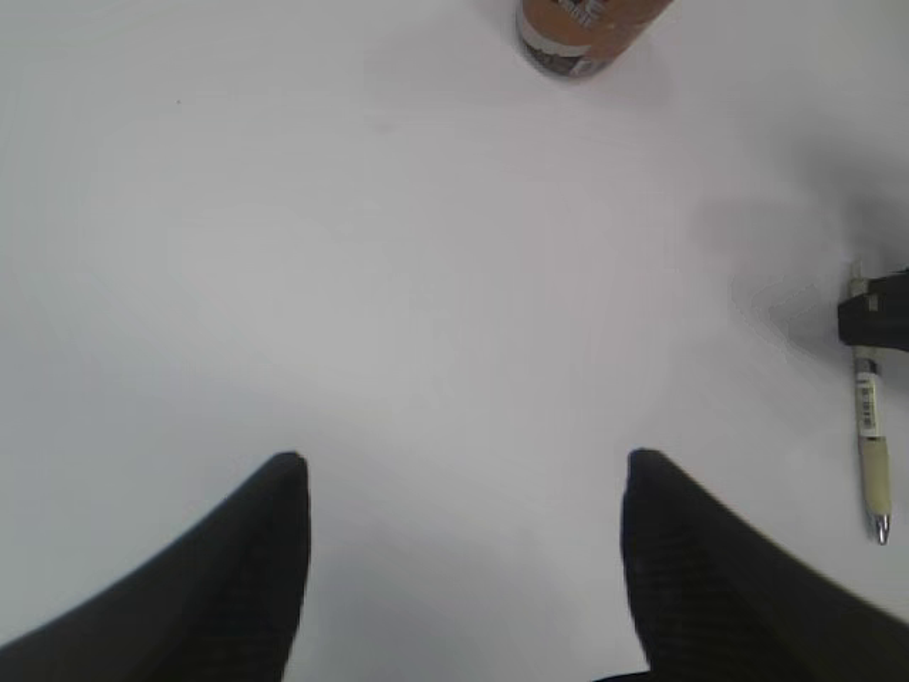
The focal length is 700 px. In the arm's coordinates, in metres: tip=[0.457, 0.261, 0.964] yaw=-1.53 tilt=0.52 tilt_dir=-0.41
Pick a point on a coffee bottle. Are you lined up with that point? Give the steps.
Coffee bottle: pixel (584, 36)
Spot straight below the gripper: (355, 432)
Error right in the picture ≈ 0.090 m
Error up in the picture ≈ 0.171 m
Picture right, in the arm's axes = (cos(yaw), sin(yaw)) = (cos(-1.53), sin(-1.53)) = (0.041, -0.999)
Picture up, in the arm's axes = (-sin(yaw), cos(yaw)) = (0.999, 0.041)
Move = error right × picture right + error up × picture up = 0.090 × (0.041, -0.999) + 0.171 × (0.999, 0.041) = (0.175, -0.083) m
New position = tip + move = (0.457, 0.261) + (0.175, -0.083) = (0.632, 0.178) m
Distance to move = √(0.175² + (-0.083)²) = 0.194 m
Lined up (within 0.02 m)? 0.194 ≥ 0.02, so no
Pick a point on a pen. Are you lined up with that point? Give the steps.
Pen: pixel (869, 456)
Spot straight below the gripper: (355, 432)
Error right in the picture ≈ 0.257 m
Error up in the picture ≈ -0.011 m
Picture right, in the arm's axes = (cos(yaw), sin(yaw)) = (cos(-1.53), sin(-1.53)) = (0.041, -0.999)
Picture up, in the arm's axes = (-sin(yaw), cos(yaw)) = (0.999, 0.041)
Move = error right × picture right + error up × picture up = 0.257 × (0.041, -0.999) + (-0.011) × (0.999, 0.041) = (0.000, -0.257) m
New position = tip + move = (0.457, 0.261) + (0.000, -0.257) = (0.457, 0.004) m
Distance to move = √(0.000² + (-0.257)²) = 0.257 m
Lined up (within 0.02 m)? 0.257 ≥ 0.02, so no
